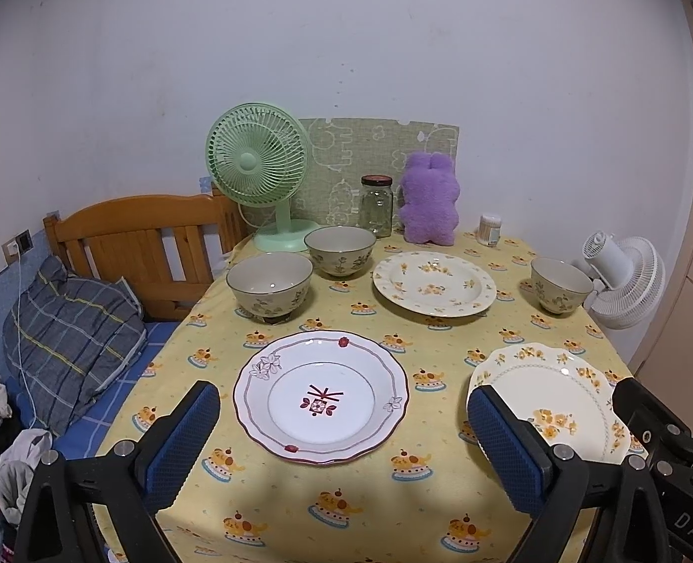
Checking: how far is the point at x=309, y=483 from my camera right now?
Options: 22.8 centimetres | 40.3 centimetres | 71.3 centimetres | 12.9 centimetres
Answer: 22.8 centimetres
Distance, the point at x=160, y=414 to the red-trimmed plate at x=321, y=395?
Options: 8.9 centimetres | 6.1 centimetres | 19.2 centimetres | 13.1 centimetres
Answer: 19.2 centimetres
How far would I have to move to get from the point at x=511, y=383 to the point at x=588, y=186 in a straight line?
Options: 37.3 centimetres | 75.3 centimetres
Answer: 75.3 centimetres
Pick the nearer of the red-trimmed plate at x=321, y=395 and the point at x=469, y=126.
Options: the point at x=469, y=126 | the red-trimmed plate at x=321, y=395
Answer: the red-trimmed plate at x=321, y=395
